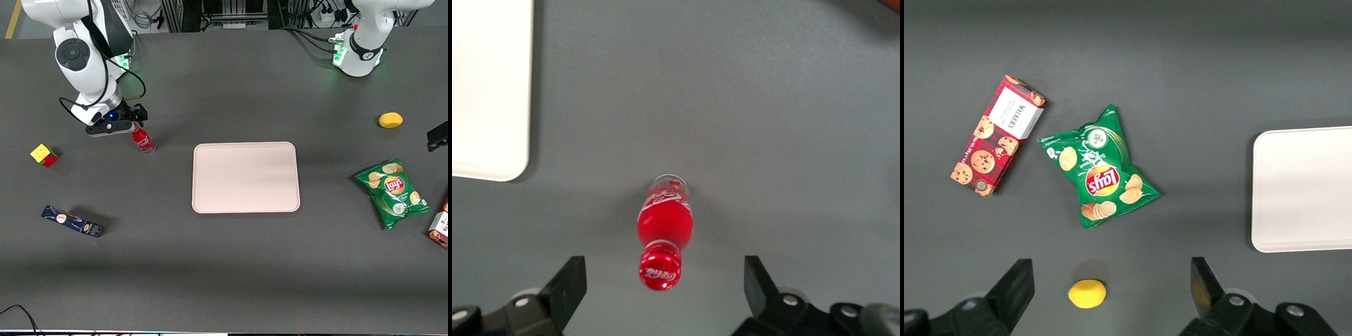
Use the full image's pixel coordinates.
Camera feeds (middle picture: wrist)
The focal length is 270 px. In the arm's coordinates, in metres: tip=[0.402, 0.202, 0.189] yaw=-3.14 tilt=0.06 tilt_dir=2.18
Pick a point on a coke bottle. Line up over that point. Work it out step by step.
Coke bottle: pixel (664, 237)
Spot straight below the gripper: (665, 218)
Gap right in the picture: about 0.000 m
Gap up in the picture: about -0.010 m
Picture right, in the arm's axes = (cos(yaw), sin(yaw)) = (cos(-3.14), sin(-3.14)) = (-1.000, -0.002)
Picture up, in the arm's axes = (-sin(yaw), cos(yaw)) = (0.002, -1.000)
Move = gap right * picture right + gap up * picture up = 0.000 * (-1.000, -0.002) + (-0.010) * (0.002, -1.000) = (0.000, 0.010) m
Goal = tip + move = (0.402, 0.202) + (0.000, 0.010) = (0.402, 0.212) m
Length of the move = sqrt(0.000^2 + 0.010^2) = 0.010 m
Lined up before moving (within 0.02 m)? 0.010 < 0.02, so yes
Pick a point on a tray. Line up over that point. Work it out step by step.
Tray: pixel (487, 91)
Spot straight below the gripper: (665, 218)
Gap right in the picture: about -0.215 m
Gap up in the picture: about 0.119 m
Picture right, in the arm's axes = (cos(yaw), sin(yaw)) = (cos(-3.14), sin(-3.14)) = (-1.000, -0.002)
Picture up, in the arm's axes = (-sin(yaw), cos(yaw)) = (0.002, -1.000)
Move = gap right * picture right + gap up * picture up = -0.215 * (-1.000, -0.002) + 0.119 * (0.002, -1.000) = (0.215, -0.119) m
Goal = tip + move = (0.402, 0.202) + (0.215, -0.119) = (0.617, 0.083) m
Length of the move = sqrt(0.215^2 + (-0.119)^2) = 0.246 m
Lined up before moving (within 0.02 m)? 0.246 >= 0.02, so no
